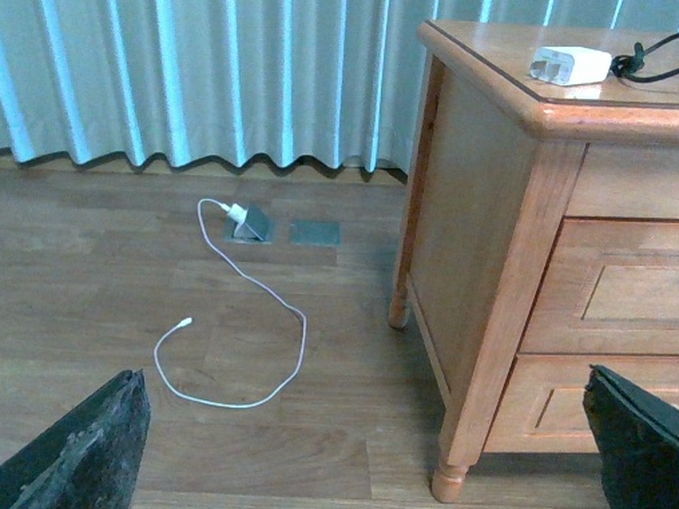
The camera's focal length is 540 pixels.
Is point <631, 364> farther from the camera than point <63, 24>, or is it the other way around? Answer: point <63, 24>
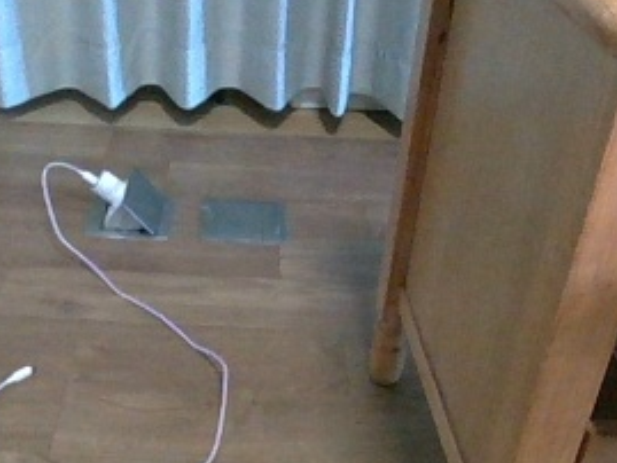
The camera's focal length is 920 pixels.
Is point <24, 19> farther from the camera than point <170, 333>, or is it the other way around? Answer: point <24, 19>
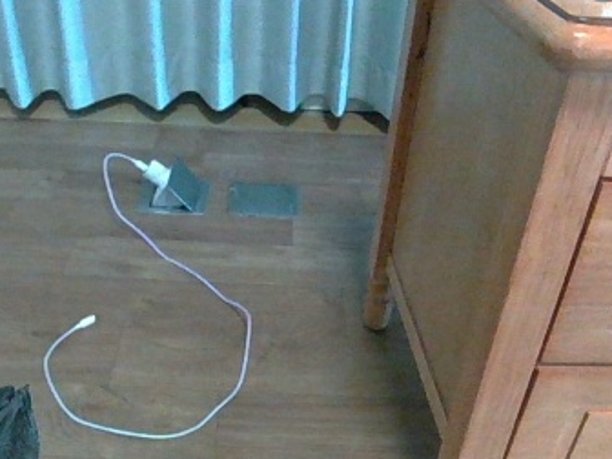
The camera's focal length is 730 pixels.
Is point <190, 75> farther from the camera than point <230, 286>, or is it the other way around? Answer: point <190, 75>
